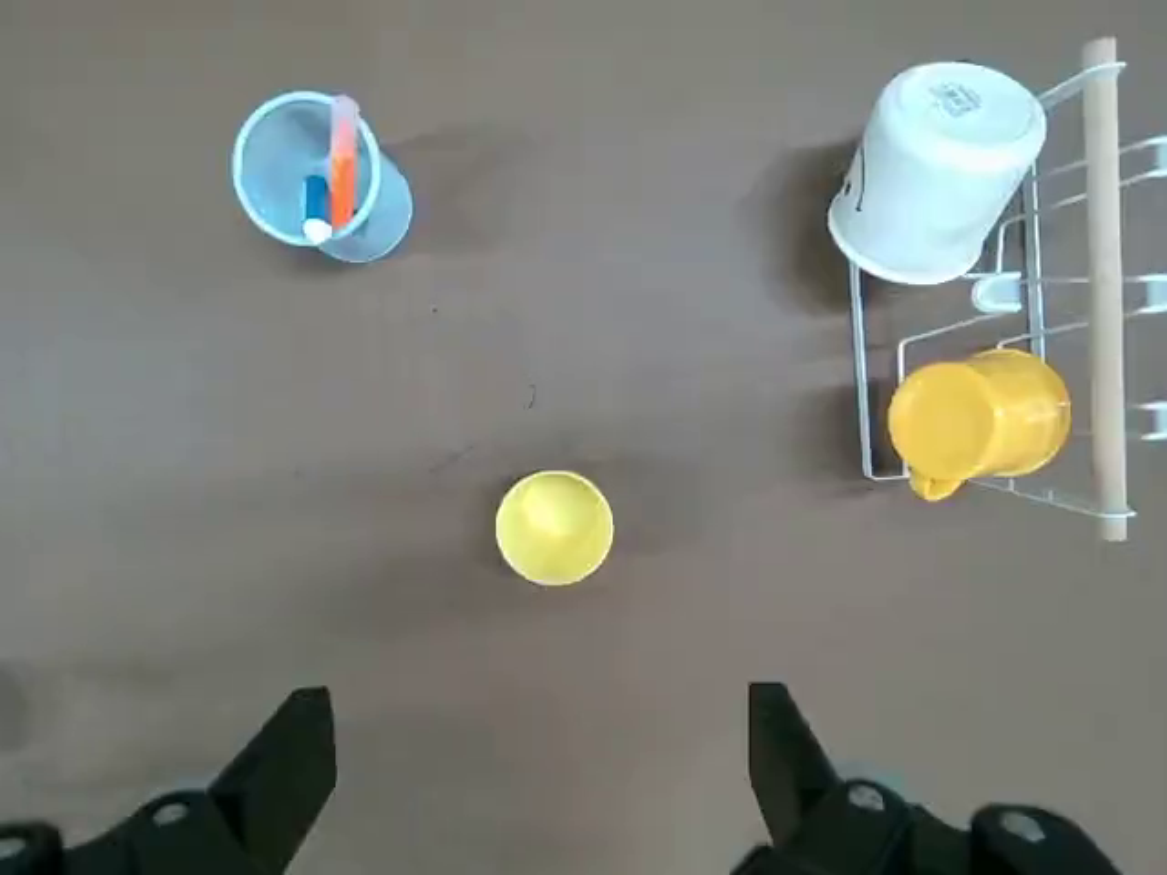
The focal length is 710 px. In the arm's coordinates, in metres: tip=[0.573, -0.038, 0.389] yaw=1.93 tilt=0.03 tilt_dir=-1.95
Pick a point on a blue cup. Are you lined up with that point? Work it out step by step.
Blue cup: pixel (281, 144)
Going straight down, the gripper lands at: (586, 478)
Gap right in the image ≈ -0.193 m
Gap up in the image ≈ 0.217 m
Image right, in the arm's axes = (cos(yaw), sin(yaw)) = (cos(1.93), sin(1.93)) = (-0.352, 0.936)
Image up, in the arm's axes = (-sin(yaw), cos(yaw)) = (-0.936, -0.352)
Move = gap right × image right + gap up × image up = -0.193 × (-0.352, 0.936) + 0.217 × (-0.936, -0.352) = (-0.135, -0.257) m
New position = tip + move = (0.573, -0.038) + (-0.135, -0.257) = (0.438, -0.295) m
Length of the move = √((-0.135)² + (-0.257)²) = 0.290 m
Lined up (within 0.02 m)? 0.290 ≥ 0.02, so no
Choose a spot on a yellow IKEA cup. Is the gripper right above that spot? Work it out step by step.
Yellow IKEA cup: pixel (987, 414)
Going straight down, the gripper lands at: (586, 478)
Gap right in the image ≈ 0.213 m
Gap up in the image ≈ 0.047 m
Image right, in the arm's axes = (cos(yaw), sin(yaw)) = (cos(1.93), sin(1.93)) = (-0.352, 0.936)
Image up, in the arm's axes = (-sin(yaw), cos(yaw)) = (-0.936, -0.352)
Move = gap right × image right + gap up × image up = 0.213 × (-0.352, 0.936) + 0.047 × (-0.936, -0.352) = (-0.119, 0.183) m
New position = tip + move = (0.573, -0.038) + (-0.119, 0.183) = (0.454, 0.145) m
Length of the move = √((-0.119)² + 0.183²) = 0.218 m
Lined up (within 0.02 m)? 0.218 ≥ 0.02, so no
